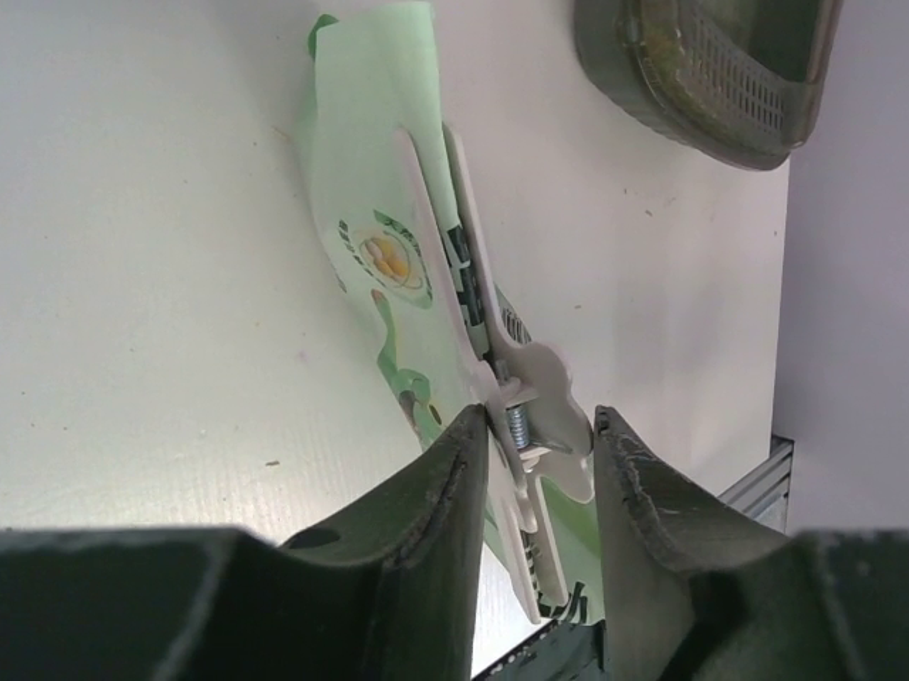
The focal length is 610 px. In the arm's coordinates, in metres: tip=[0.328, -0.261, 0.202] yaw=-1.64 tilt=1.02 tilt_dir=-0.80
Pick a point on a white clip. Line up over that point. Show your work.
White clip: pixel (533, 386)
Spot straight below the gripper: (540, 415)
Gap right in the picture ≈ 0.000 m
Gap up in the picture ≈ 0.007 m
Picture right, in the arm's axes = (cos(yaw), sin(yaw)) = (cos(-1.64), sin(-1.64)) = (-0.069, -0.998)
Picture up, in the arm's axes = (-sin(yaw), cos(yaw)) = (0.998, -0.069)
Move = gap right × picture right + gap up × picture up = 0.000 × (-0.069, -0.998) + 0.007 × (0.998, -0.069) = (0.007, 0.000) m
Goal = tip + move = (0.328, -0.261) + (0.007, 0.000) = (0.335, -0.261) m
Length of the move = √(0.007² + 0.000²) = 0.007 m
Already lined up (within 0.02 m)? 0.007 < 0.02, so yes
